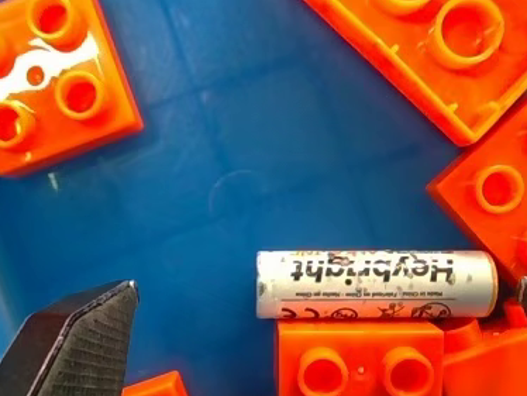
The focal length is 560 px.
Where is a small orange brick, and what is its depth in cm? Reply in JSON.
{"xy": [361, 367], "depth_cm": 11.3}
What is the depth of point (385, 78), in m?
0.123
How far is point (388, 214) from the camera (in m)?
0.126
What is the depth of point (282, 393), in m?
0.115
